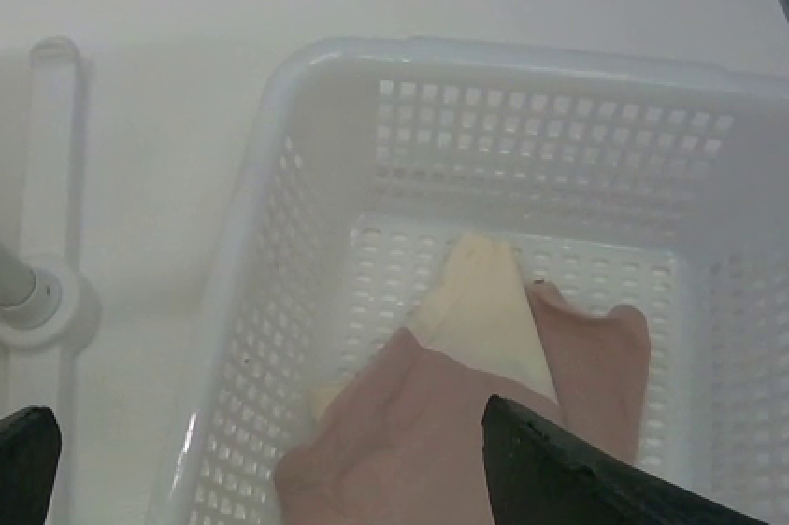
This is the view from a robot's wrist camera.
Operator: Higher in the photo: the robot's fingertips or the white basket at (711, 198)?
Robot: The white basket at (711, 198).
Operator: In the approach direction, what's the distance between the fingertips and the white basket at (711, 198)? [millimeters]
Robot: 199 mm.
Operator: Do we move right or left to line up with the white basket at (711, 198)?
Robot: Right.
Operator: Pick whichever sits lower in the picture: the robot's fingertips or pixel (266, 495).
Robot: Pixel (266, 495).
